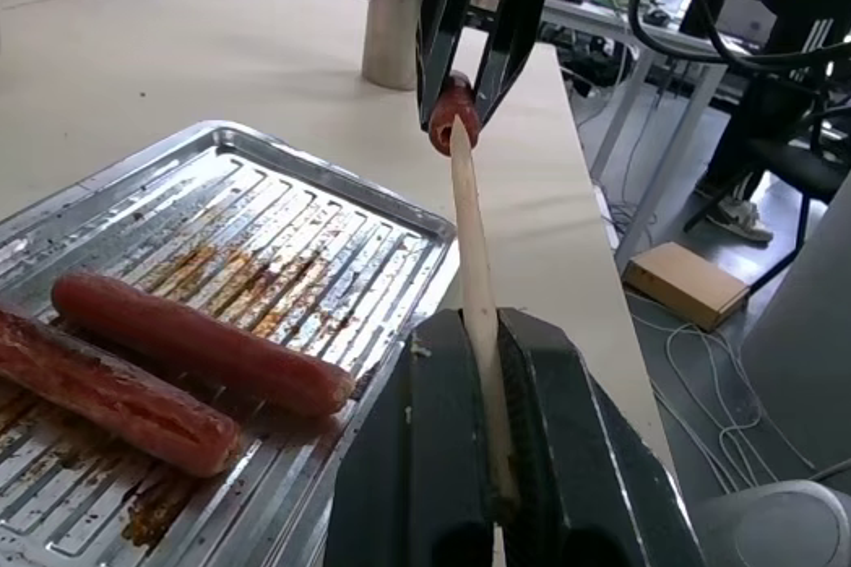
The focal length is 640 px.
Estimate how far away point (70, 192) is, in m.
0.24
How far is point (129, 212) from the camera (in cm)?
25.1
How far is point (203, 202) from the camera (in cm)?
27.2
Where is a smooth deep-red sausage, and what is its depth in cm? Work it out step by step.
Position in the image: (151, 415)
Opposite edges: (67, 408), (97, 350)
Span in the image = √((97 − 67)² + (408 − 350)²) = 65 px
Physical span ≈ 1.6 cm
Depth = focal length × physical span ÷ span in the image = 640 × 1.6 ÷ 65 = 15.8 cm
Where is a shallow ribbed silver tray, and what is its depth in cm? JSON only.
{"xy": [80, 556], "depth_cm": 13.9}
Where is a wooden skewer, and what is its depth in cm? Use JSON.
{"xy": [476, 289], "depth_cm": 10.3}
